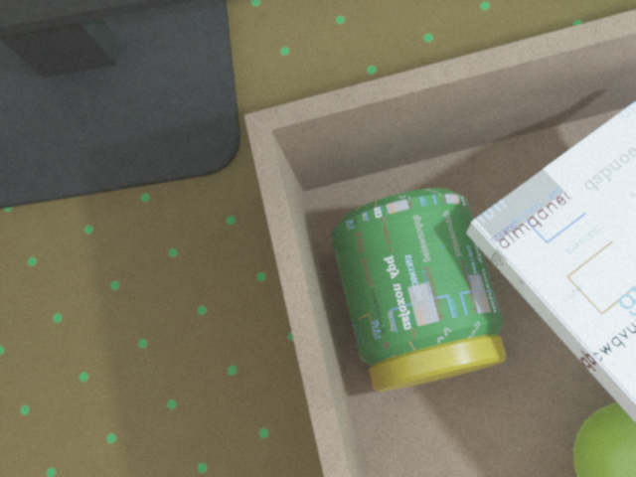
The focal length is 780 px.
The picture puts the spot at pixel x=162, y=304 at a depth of 52.5 centimetres.
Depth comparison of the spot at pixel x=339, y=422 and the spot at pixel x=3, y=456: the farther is the spot at pixel x=3, y=456.
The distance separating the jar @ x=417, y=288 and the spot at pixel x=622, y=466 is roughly 13.8 centimetres.
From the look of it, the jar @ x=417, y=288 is 41.8 centimetres from the camera.
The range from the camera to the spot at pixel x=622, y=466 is 40.3 centimetres.
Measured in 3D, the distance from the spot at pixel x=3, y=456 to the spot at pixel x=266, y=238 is 22.5 centimetres.
